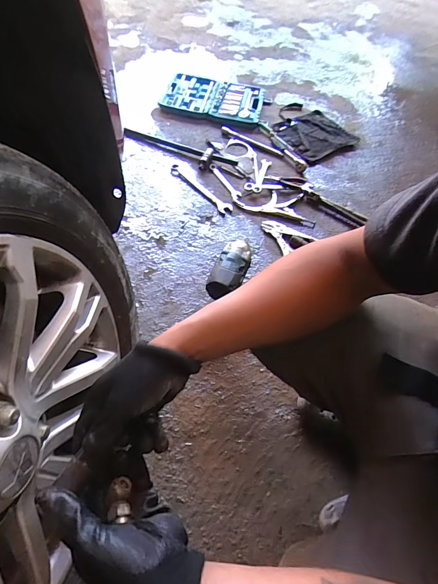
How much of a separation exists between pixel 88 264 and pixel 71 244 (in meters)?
0.042

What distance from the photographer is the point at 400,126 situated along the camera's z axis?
1312mm

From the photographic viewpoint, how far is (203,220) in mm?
994

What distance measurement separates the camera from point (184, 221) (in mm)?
983

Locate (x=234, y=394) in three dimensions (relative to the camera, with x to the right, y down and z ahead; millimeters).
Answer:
(35, 223, 720)

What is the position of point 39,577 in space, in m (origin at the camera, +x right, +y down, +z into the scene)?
(-0.190, 0.301, 0.351)

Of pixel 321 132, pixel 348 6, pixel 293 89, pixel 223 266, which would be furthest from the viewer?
pixel 348 6

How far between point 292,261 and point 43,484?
0.365m

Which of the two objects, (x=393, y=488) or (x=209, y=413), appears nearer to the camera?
(x=393, y=488)

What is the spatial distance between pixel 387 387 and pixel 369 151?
1101 millimetres

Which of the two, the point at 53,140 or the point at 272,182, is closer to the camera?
the point at 53,140

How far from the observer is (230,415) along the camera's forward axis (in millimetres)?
696

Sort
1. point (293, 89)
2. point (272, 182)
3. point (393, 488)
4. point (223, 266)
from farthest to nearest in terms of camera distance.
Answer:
1. point (293, 89)
2. point (272, 182)
3. point (223, 266)
4. point (393, 488)

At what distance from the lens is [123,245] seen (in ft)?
3.012

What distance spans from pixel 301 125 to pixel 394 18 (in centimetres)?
117.3

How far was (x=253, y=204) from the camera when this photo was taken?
1030mm

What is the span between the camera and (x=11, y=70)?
0.302m

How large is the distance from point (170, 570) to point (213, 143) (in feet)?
3.844

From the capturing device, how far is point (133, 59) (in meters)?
1.454

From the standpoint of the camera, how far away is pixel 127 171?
42.49 inches

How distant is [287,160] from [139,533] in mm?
1134

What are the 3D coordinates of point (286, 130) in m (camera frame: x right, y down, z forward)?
(0.248, -0.594, 1.226)

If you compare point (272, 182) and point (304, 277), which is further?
point (272, 182)
